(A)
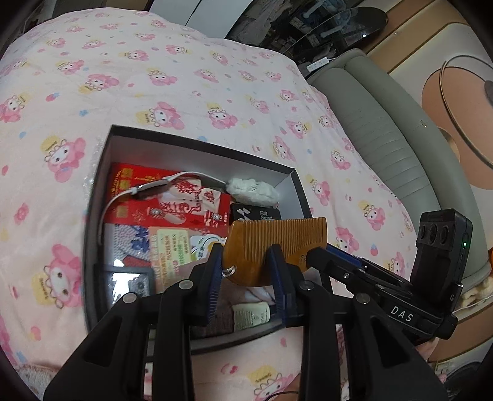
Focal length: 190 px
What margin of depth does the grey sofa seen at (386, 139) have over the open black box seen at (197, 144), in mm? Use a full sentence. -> Measured from the camera, the grey sofa seen at (386, 139) sits behind the open black box seen at (197, 144) by 456 millimeters.
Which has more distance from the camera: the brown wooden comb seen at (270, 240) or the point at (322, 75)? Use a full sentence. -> From the camera's viewpoint, the farther of the point at (322, 75) and the brown wooden comb seen at (270, 240) is the point at (322, 75).
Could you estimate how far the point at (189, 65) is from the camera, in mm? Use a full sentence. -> From where the picture was taken, the point at (189, 65) is about 472 millimeters away.
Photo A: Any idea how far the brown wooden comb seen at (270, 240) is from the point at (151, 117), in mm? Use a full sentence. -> Taking depth into account, the brown wooden comb seen at (270, 240) and the point at (151, 117) are 333 millimeters apart.
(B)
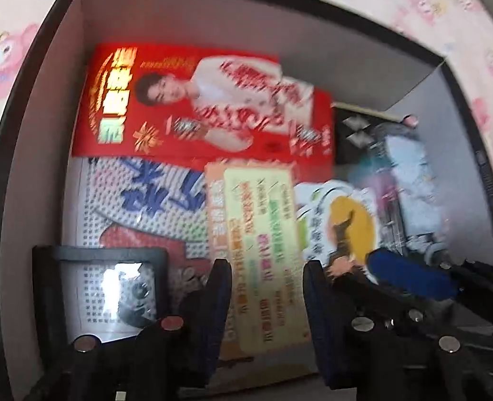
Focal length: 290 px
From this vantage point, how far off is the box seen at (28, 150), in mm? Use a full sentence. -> The box seen at (28, 150) is at a depth of 98 millimeters.
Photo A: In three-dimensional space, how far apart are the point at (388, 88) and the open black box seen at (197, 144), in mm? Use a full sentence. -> The direct distance between the point at (388, 88) and the open black box seen at (197, 144) works out to 1131 millimeters.
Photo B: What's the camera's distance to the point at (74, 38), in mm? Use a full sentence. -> The point at (74, 38) appears at a camera distance of 130 millimeters.
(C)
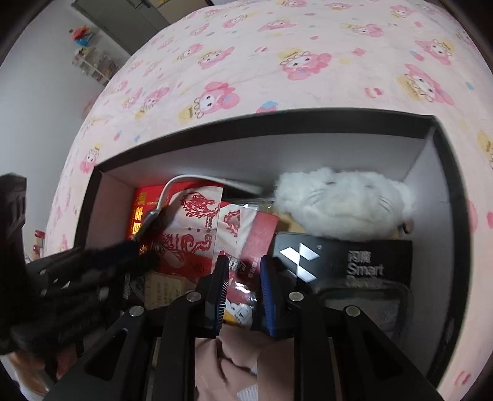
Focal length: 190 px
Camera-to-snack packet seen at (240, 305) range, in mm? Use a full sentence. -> The snack packet seen at (240, 305) appears at a camera distance of 126 millimeters.
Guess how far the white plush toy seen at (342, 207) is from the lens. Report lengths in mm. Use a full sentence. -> The estimated depth of the white plush toy seen at (342, 207) from the camera is 89 millimeters.
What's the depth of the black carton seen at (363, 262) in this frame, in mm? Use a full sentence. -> The black carton seen at (363, 262) lies at roughly 99 millimeters from the camera.
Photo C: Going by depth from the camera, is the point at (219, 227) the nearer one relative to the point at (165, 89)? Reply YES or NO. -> YES
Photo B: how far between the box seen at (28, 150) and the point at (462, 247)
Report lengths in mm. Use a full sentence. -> The actual distance between the box seen at (28, 150) and the point at (462, 247) is close to 293 millimeters.
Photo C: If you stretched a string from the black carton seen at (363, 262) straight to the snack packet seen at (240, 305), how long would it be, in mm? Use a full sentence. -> The snack packet seen at (240, 305) lies at a distance from the black carton seen at (363, 262) of about 90 millimeters.
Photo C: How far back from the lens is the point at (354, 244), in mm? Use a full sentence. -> The z-distance from the camera to the point at (354, 244) is 105 millimeters.
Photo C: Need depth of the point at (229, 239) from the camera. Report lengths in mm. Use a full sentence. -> The estimated depth of the point at (229, 239) from the camera is 146 millimeters.
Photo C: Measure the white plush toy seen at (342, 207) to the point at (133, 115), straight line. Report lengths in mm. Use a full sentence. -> Measured in 3D, the distance from the white plush toy seen at (342, 207) to the point at (133, 115) is 470 millimeters.
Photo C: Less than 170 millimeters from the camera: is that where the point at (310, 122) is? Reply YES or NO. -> YES
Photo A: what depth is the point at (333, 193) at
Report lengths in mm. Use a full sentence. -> The z-distance from the camera to the point at (333, 193) is 503 millimeters.
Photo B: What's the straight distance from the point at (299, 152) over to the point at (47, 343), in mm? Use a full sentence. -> The distance from the point at (299, 152) to the point at (47, 343) is 183 millimeters.
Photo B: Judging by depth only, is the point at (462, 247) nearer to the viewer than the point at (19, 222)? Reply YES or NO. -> NO
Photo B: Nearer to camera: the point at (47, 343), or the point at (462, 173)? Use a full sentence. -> Between the point at (47, 343) and the point at (462, 173), the one more in the foreground is the point at (47, 343).
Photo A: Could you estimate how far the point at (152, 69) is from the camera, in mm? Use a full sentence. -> The camera is separated from the point at (152, 69) by 371 millimeters.
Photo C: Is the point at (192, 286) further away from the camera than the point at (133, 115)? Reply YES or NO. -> NO
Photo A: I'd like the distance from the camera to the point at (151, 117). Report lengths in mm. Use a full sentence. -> Relative to the camera, the point at (151, 117) sits at a depth of 312 millimeters.
